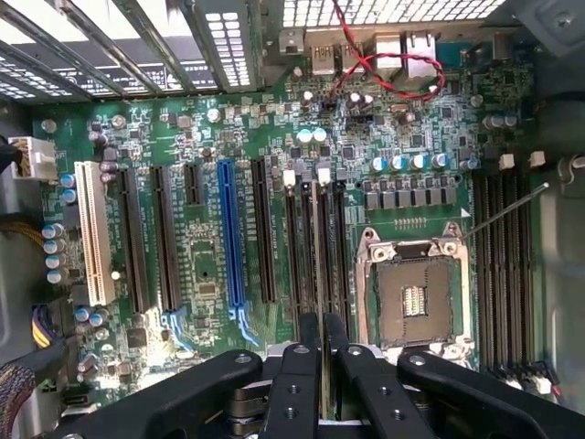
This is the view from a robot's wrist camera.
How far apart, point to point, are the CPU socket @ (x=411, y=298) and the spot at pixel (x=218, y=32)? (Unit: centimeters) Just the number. 19.4
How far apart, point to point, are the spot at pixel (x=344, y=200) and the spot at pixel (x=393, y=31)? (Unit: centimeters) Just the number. 10.1
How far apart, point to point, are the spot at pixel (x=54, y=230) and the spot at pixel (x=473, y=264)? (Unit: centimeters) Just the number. 27.0
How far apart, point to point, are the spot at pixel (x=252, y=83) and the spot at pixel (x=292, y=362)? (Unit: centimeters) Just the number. 16.7
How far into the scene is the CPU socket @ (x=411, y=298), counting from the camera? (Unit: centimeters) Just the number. 24.0
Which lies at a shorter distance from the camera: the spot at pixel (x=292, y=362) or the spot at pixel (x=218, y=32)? spot at pixel (x=292, y=362)
